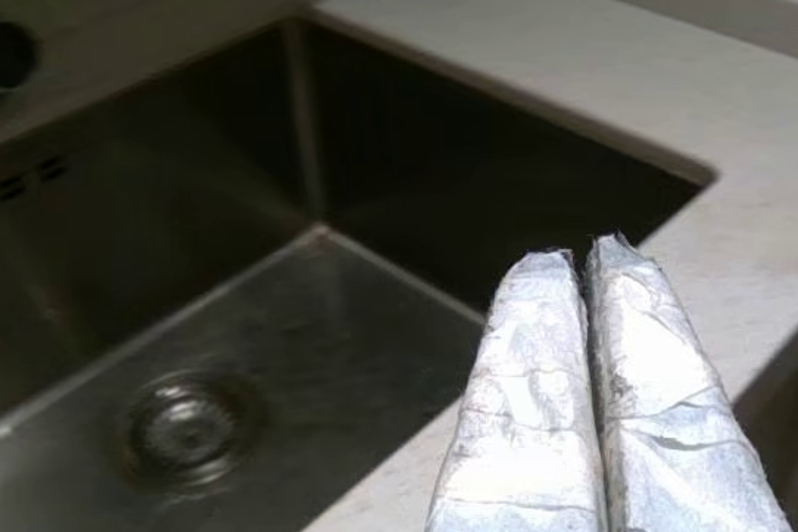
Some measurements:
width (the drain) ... 99 mm
